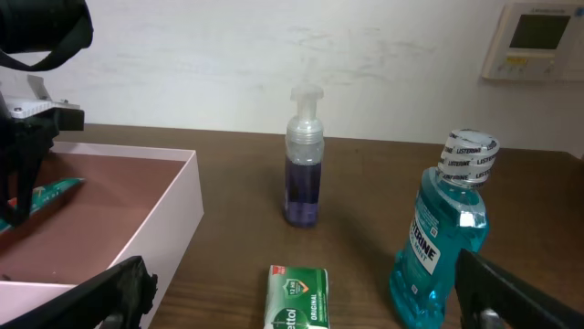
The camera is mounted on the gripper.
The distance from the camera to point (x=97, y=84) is 0.607 meters.
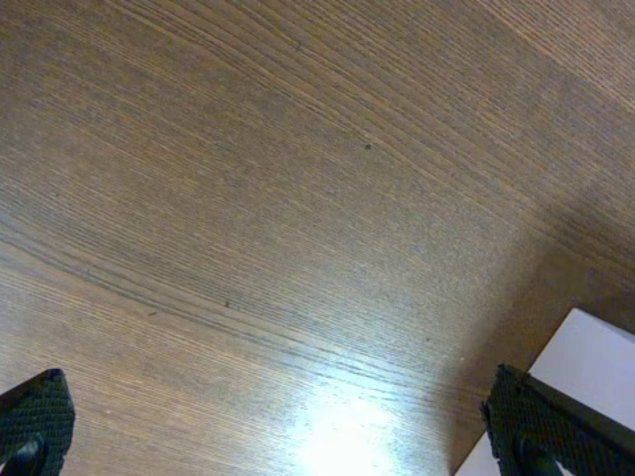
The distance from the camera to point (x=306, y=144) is 0.273 meters.
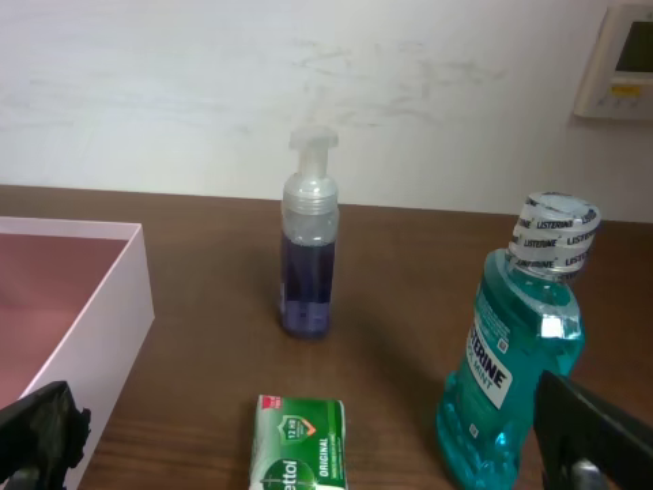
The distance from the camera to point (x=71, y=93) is 0.552 meters.
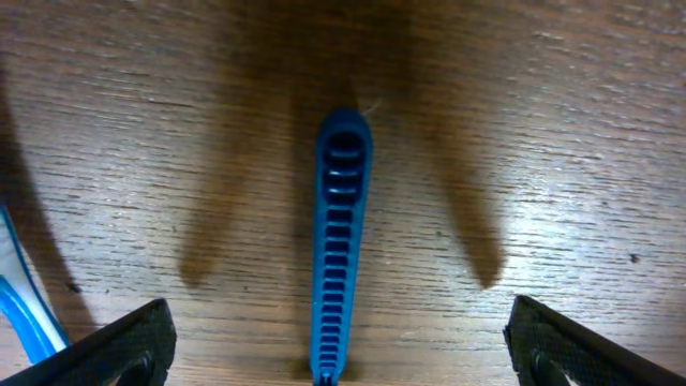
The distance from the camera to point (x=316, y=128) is 0.074 meters.
